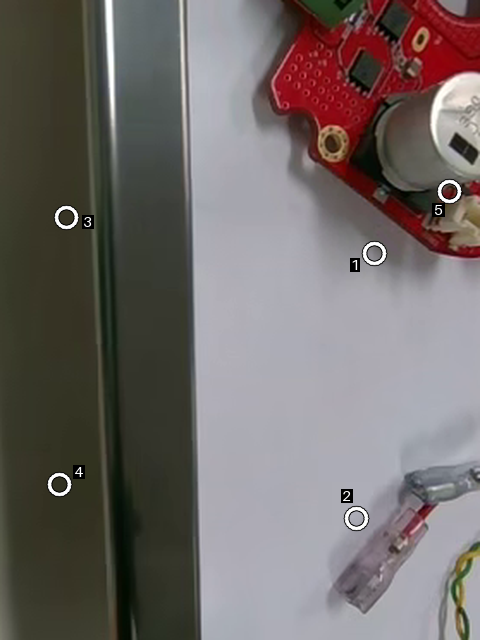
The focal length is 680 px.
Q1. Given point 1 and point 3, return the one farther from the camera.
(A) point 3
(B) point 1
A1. B

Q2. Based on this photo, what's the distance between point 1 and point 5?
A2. 21 mm

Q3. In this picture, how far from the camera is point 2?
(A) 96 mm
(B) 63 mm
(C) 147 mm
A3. C

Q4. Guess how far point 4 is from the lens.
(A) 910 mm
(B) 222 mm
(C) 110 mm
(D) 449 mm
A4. C

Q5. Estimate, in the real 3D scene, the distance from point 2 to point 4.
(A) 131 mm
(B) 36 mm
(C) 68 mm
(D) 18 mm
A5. C

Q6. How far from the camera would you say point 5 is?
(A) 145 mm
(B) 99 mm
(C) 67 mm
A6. A

